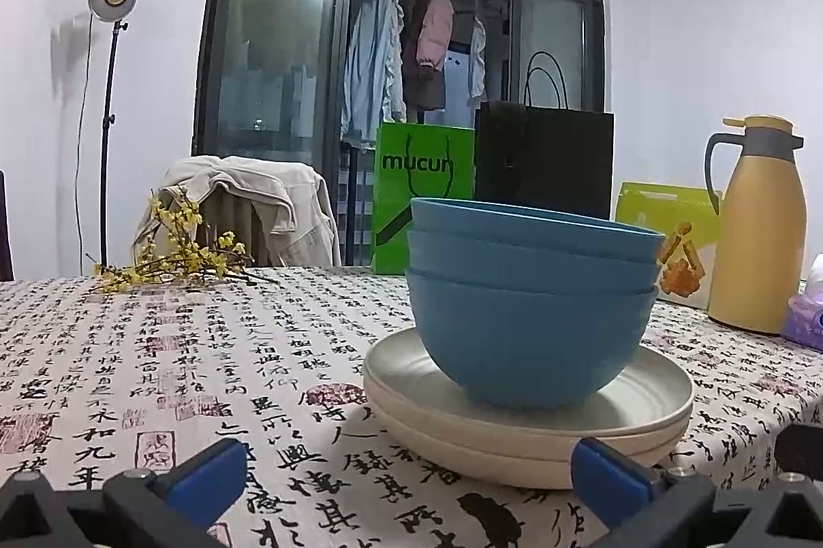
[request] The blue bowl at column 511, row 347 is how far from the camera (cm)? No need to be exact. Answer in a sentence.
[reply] From where the picture was taken, the blue bowl at column 511, row 347 is about 25 cm away.
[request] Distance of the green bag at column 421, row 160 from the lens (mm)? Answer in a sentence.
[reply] The green bag at column 421, row 160 sits 897 mm from the camera.
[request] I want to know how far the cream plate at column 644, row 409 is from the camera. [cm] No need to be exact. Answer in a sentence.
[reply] The cream plate at column 644, row 409 sits 29 cm from the camera.
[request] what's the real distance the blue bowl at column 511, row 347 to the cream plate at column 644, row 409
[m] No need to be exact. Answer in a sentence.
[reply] Between the blue bowl at column 511, row 347 and the cream plate at column 644, row 409, the distance is 0.11 m.
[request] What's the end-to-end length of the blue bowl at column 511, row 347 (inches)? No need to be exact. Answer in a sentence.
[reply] Taking its longest dimension, the blue bowl at column 511, row 347 measures about 5 in.
